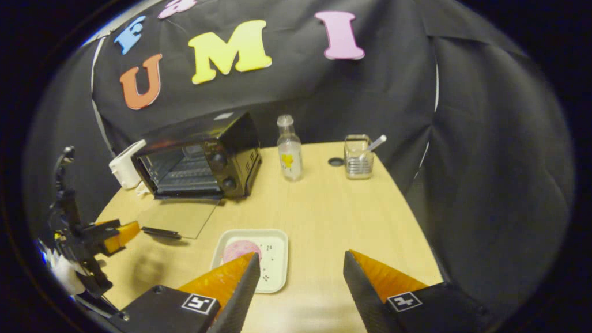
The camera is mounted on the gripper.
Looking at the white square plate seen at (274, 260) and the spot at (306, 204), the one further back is the spot at (306, 204).
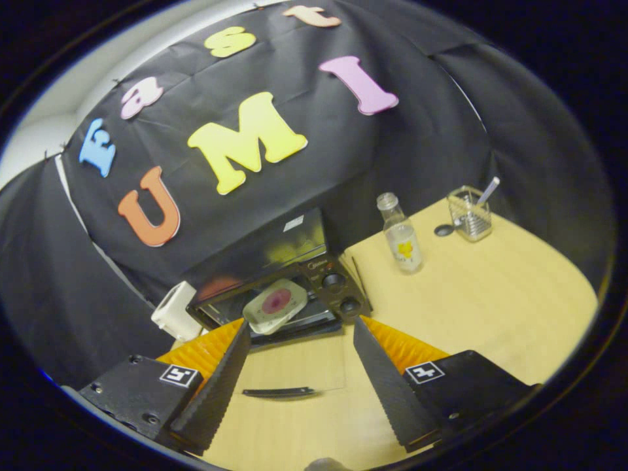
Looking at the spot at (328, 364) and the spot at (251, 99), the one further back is the spot at (251, 99).
